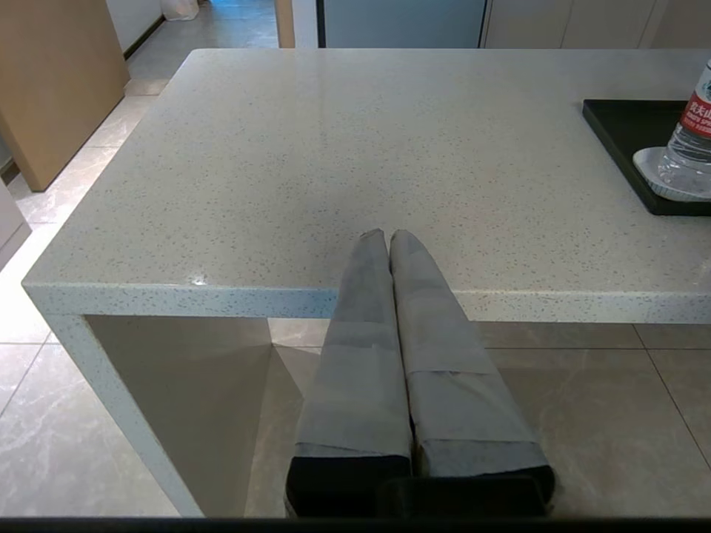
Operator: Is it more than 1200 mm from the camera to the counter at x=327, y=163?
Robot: no
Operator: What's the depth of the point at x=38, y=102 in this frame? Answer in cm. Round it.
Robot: It's 200 cm away.
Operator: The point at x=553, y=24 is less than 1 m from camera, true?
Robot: no
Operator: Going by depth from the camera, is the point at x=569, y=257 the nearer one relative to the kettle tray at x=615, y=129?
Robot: yes
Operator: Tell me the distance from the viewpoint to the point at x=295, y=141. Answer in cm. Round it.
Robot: The camera is 60 cm from the point at x=295, y=141.
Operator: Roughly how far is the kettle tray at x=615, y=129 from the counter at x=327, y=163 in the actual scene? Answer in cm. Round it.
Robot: Around 37 cm, point to point.
